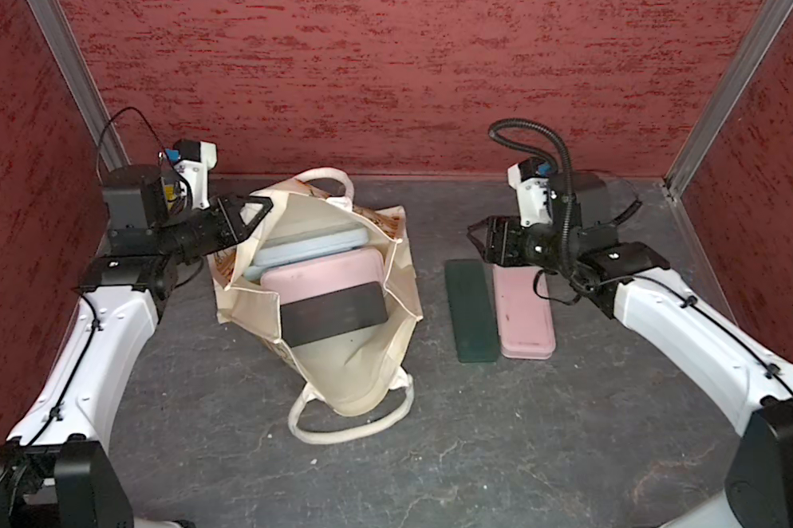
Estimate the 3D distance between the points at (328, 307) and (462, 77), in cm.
48.7
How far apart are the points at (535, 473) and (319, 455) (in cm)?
32.2
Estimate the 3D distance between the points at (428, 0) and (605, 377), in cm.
68.7
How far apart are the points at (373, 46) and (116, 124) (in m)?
0.550
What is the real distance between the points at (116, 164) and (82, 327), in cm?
76.2
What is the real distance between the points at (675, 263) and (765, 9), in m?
0.458
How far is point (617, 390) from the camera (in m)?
0.944
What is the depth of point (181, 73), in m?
1.064
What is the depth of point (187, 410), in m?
0.912
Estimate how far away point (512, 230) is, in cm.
76.4
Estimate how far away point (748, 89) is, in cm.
104.4
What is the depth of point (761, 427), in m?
0.441
